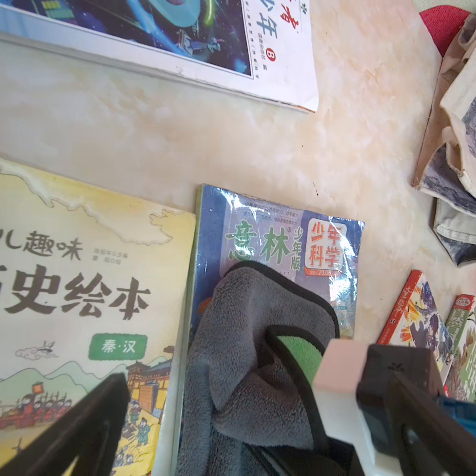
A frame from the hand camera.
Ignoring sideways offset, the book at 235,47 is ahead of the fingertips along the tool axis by 19cm.
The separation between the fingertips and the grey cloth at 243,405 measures 8cm.
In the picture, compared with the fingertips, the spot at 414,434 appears lower.
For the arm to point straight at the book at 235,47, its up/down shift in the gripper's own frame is 12cm up.
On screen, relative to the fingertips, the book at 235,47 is higher.
